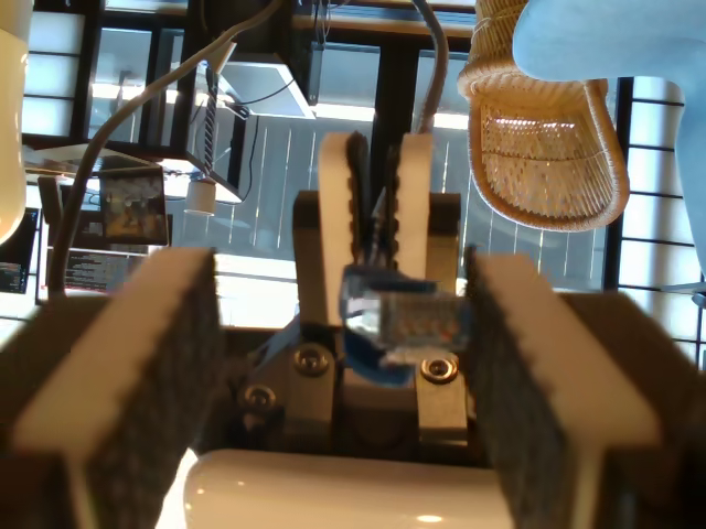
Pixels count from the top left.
Between pixel column 269, row 98 and pixel column 645, row 138, how far is it?
A) 1.23 metres B) 0.85 metres
=> A
What's the range from the camera to pixel column 653, row 474?
A) 0.10 metres B) 0.07 metres
=> B
For pixel column 645, row 138 and pixel column 175, row 123, whose distance to the camera is larger?
A) pixel column 175, row 123 B) pixel column 645, row 138
=> B
Let me check the distance from pixel column 175, row 123 to pixel column 276, row 248.
A) 2.54 metres B) 0.55 metres C) 1.18 metres
=> C
Pixel column 162, row 446 to pixel column 94, row 192, how far?
A) 2.01 metres B) 6.00 metres C) 3.47 metres
=> A
i need the depth for pixel column 162, row 446
A) 0.17 metres B) 0.35 metres C) 0.09 metres D) 0.04 metres
=> C
Pixel column 276, row 248 is how far from the camera?
A) 0.75 metres B) 2.82 metres C) 1.16 metres D) 1.81 metres
=> B
I want to know how far pixel column 269, row 98 is from the camera.
A) 0.83 metres B) 1.81 metres C) 1.22 metres D) 2.67 metres
=> B
